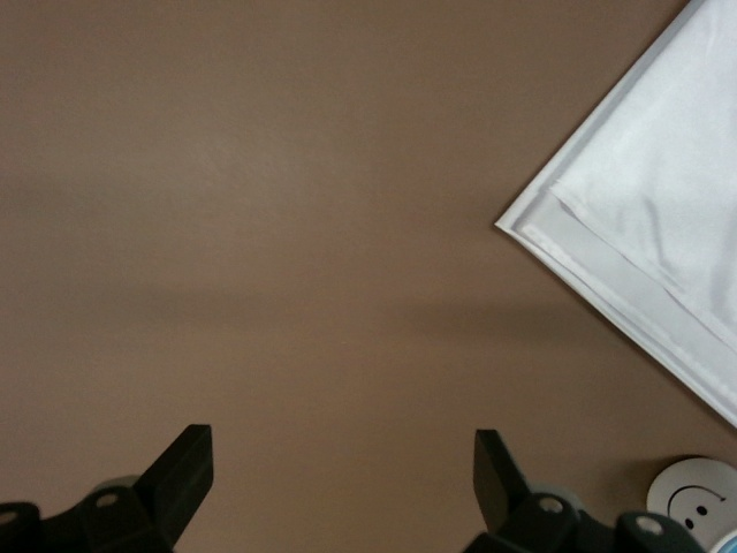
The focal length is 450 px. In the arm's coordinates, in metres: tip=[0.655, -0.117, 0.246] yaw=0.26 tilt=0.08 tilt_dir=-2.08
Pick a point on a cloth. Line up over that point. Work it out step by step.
Cloth: at (628, 213)
Going straight down, the gripper lands at: (376, 309)
Gap right in the picture ~ 0.220 m
Gap up in the picture ~ 0.082 m
Picture right, in the arm's axes = (cos(yaw), sin(yaw)) = (cos(0.26), sin(0.26)) = (0.966, 0.257)
Picture up, in the arm's axes = (-sin(yaw), cos(yaw)) = (-0.257, 0.966)
Move = gap right * picture right + gap up * picture up = 0.220 * (0.966, 0.257) + 0.082 * (-0.257, 0.966) = (0.191, 0.136) m
New position = tip + move = (0.655, -0.117) + (0.191, 0.136) = (0.846, 0.019) m
Length of the move = sqrt(0.191**2 + 0.136**2) = 0.234 m
Already lined up (within 0.02 m)? 0.234 >= 0.02, so no
